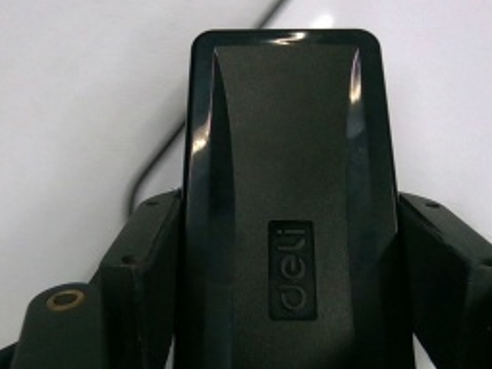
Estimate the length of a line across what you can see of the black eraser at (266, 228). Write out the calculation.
Physical size ≈ 4.2 cm
Endpoints: (184, 228), (396, 228)
Size in pixels = 396 - 184 = 212 px
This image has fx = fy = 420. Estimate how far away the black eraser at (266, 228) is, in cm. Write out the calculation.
Depth = focal length × physical size / size in pixels = 420 × 4.2 / 212 = 8.3 cm
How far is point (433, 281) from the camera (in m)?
0.07
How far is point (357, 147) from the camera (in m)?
0.09
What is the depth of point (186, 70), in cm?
14.6
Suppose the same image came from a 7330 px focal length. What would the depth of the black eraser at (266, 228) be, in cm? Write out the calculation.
Depth = focal length × physical size / size in pixels = 7330 × 4.2 / 212 = 145.2 cm
